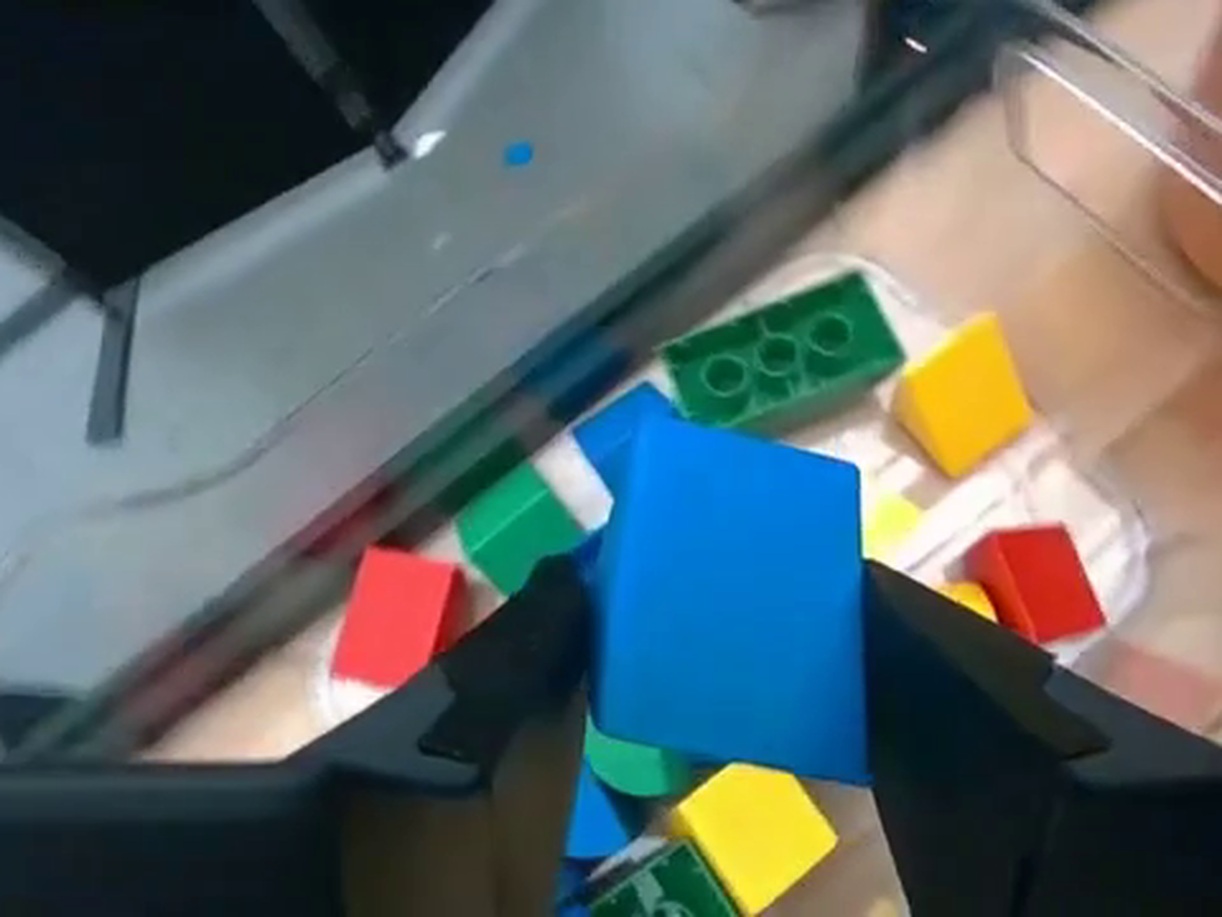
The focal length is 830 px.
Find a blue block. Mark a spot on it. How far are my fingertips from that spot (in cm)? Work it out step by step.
Where the fingertips would meet: pixel (714, 611), depth ≈ 11.0 cm
Blue block: pixel (726, 594), depth ≈ 9.3 cm
Forward = object depth - fingertip depth = 9.3 - 11.0 = -1.7 cm
Right of the fingertips ≈ 0.0 cm
Down from the fingertips ≈ -0.5 cm
Total distance = √(forward² + right² + down²) = √((-1.7)² + 0.0² + (-0.5)²) = 1.8 cm
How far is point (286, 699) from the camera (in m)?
0.24
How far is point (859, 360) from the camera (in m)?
0.24
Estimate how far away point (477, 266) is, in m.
1.27
